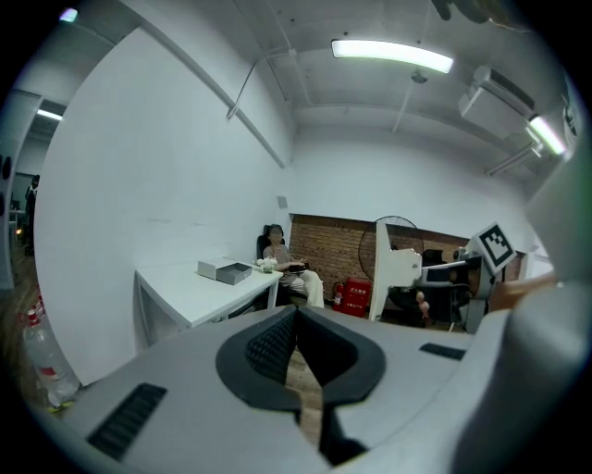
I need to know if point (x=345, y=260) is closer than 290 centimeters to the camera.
yep
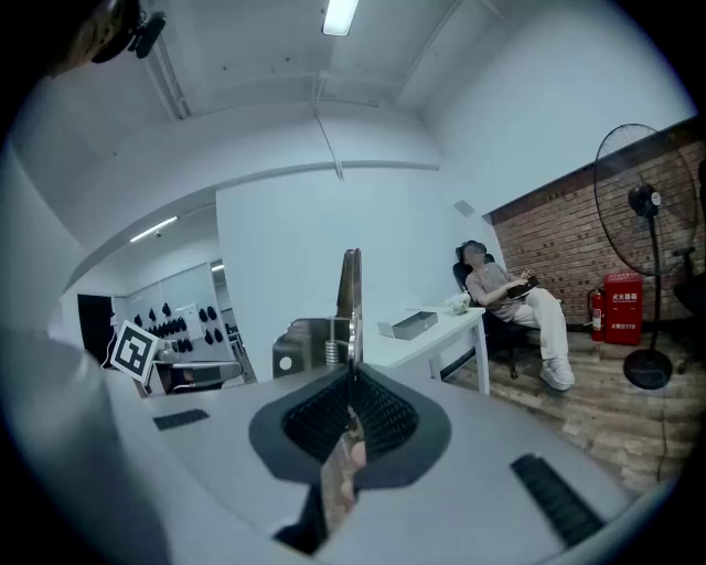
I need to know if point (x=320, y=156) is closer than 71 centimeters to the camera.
nope
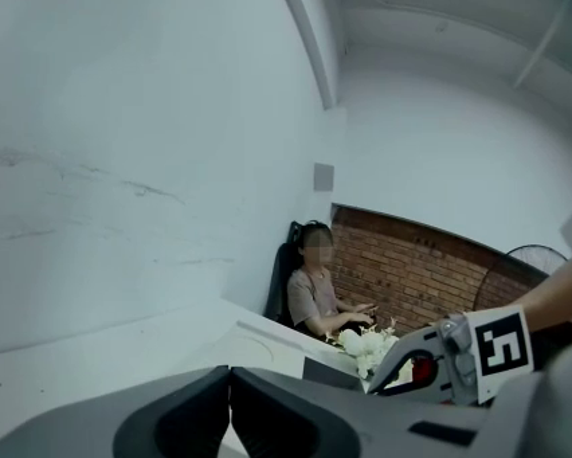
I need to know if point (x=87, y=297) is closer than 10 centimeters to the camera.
nope
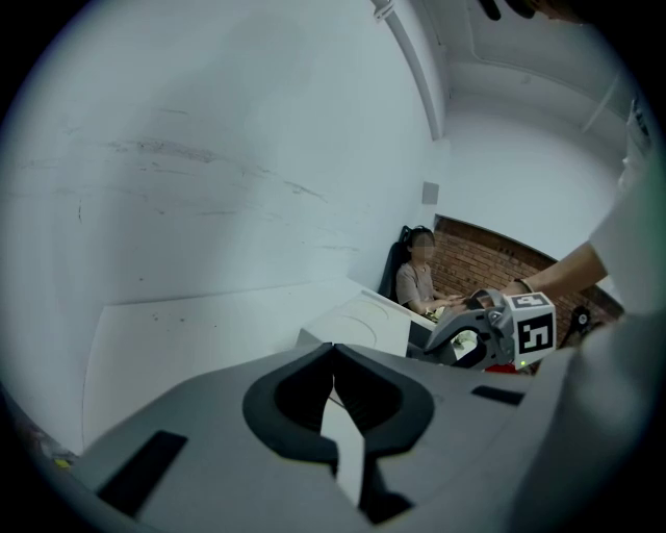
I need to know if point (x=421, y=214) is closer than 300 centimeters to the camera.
yep
